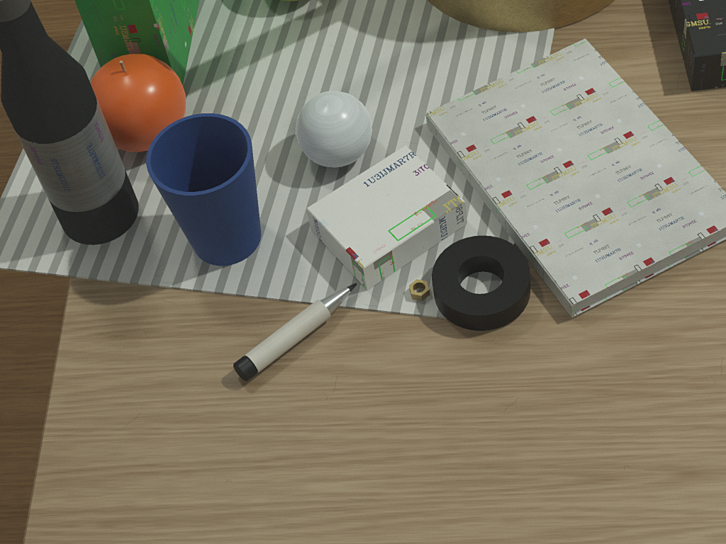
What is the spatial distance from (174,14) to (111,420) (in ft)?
1.116

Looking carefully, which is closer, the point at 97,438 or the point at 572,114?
the point at 97,438

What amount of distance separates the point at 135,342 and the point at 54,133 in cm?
15.7

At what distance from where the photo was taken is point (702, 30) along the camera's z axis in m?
1.031

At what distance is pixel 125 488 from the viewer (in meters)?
0.907

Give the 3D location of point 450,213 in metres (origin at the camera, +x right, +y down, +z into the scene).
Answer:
(0.062, -0.041, 0.974)

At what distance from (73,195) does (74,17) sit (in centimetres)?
147.7

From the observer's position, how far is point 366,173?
1.001m

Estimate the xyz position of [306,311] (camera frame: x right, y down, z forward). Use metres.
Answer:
(-0.039, 0.027, 0.951)

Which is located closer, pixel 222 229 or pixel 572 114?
pixel 222 229

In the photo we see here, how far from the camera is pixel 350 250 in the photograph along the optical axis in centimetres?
96.2

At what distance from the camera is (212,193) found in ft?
3.018

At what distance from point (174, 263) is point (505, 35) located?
12.76 inches

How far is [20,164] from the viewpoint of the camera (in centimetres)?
108.4

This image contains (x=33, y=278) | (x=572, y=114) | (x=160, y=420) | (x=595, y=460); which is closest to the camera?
(x=595, y=460)

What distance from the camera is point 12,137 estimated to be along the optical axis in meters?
2.226

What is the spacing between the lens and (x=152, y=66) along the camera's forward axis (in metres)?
1.038
